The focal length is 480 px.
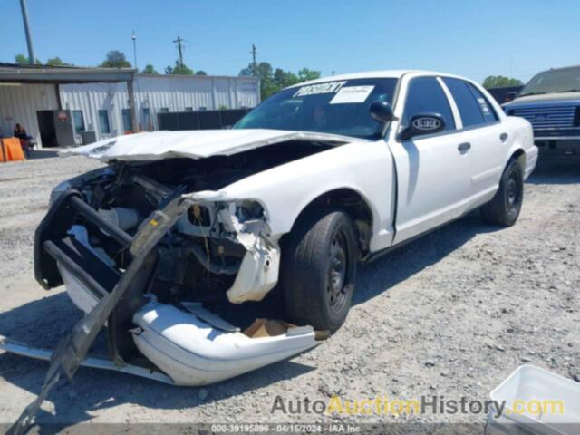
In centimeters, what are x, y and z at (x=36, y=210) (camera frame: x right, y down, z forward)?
(-412, -11, 778)

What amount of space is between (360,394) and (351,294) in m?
0.84

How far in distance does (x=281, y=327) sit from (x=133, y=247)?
967 millimetres

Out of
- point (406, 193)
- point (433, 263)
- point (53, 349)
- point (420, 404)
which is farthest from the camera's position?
point (433, 263)

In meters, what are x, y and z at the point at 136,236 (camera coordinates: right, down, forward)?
(-0.83, 0.10, 2.57)

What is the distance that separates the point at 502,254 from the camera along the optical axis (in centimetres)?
475

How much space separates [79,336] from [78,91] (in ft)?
85.6

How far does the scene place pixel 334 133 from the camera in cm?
373

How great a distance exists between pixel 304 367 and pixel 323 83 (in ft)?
8.47

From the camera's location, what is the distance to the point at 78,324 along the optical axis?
2.40m

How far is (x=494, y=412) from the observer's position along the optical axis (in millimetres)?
2090

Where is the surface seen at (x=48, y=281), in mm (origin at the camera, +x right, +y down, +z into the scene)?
(-1562, 413, 3090)

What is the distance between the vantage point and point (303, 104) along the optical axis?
4148mm

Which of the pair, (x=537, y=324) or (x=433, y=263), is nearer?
(x=537, y=324)

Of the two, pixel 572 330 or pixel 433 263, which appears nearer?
pixel 572 330

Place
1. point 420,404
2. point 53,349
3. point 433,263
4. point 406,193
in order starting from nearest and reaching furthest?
point 420,404
point 53,349
point 406,193
point 433,263

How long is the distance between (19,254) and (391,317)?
4.23 meters

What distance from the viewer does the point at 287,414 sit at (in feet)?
8.03

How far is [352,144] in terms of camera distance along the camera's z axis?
3332 mm

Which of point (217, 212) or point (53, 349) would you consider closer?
point (217, 212)

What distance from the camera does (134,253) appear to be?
255 centimetres

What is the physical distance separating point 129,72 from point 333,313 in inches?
735

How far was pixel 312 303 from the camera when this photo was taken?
113 inches
